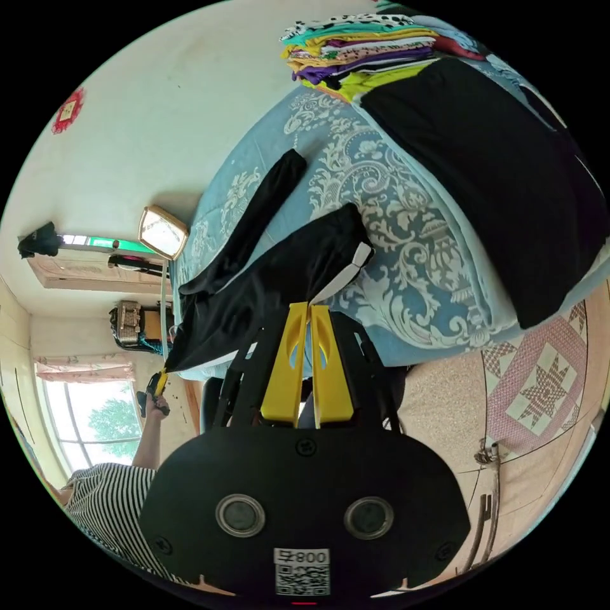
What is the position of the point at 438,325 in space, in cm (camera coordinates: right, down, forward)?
(13.7, 1.5, 15.5)

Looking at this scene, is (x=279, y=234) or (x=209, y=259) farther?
(x=209, y=259)

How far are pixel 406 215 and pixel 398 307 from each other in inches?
4.48

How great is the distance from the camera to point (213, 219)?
585mm

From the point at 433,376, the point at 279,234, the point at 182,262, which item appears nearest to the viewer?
the point at 279,234

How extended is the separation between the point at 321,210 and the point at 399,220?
0.128 meters

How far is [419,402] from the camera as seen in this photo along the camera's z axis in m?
0.551

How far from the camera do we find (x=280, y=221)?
325 mm

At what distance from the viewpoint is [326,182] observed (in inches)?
10.08

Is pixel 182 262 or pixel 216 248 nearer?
pixel 216 248

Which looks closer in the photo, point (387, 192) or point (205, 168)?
point (387, 192)

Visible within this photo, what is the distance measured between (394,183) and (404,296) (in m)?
0.153

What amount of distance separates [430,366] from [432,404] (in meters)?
0.154

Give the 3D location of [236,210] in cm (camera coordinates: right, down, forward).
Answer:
(-21.4, -30.3, 46.5)

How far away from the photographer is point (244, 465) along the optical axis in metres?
0.038

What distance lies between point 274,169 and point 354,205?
0.213 metres

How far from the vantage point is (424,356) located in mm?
177

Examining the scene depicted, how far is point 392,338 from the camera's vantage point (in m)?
0.189

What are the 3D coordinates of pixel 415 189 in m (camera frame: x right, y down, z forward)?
(0.135, -0.151, 0.168)

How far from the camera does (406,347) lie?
7.15 inches

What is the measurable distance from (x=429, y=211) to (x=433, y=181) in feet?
0.165

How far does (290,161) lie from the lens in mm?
271

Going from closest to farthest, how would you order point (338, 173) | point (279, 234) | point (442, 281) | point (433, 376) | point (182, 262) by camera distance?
1. point (442, 281)
2. point (338, 173)
3. point (279, 234)
4. point (433, 376)
5. point (182, 262)
